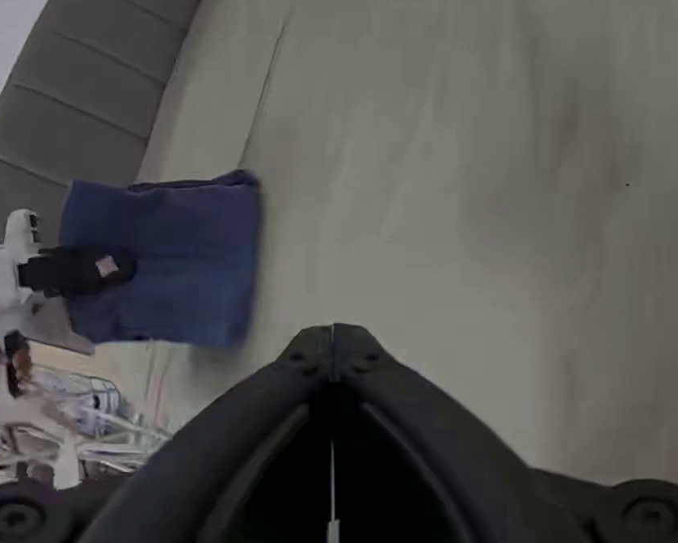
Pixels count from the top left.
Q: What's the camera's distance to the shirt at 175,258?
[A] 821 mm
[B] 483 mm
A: [B]
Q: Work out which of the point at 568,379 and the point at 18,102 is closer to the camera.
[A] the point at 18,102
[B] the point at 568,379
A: [B]
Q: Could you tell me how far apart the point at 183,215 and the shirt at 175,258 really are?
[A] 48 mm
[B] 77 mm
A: [A]
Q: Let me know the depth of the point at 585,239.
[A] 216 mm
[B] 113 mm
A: [A]
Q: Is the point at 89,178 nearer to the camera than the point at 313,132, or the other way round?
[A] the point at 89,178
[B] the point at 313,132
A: [B]
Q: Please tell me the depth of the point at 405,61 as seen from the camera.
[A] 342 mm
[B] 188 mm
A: [A]
